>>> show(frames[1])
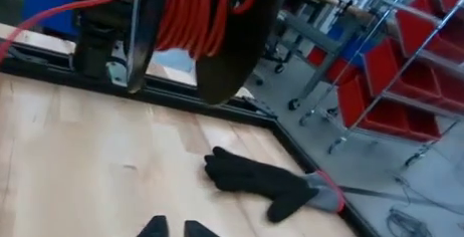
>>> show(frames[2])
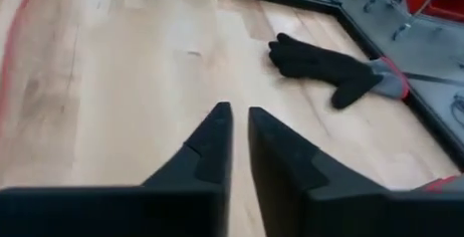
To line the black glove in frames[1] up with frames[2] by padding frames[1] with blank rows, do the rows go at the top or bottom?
Bottom
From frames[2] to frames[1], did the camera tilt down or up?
Up
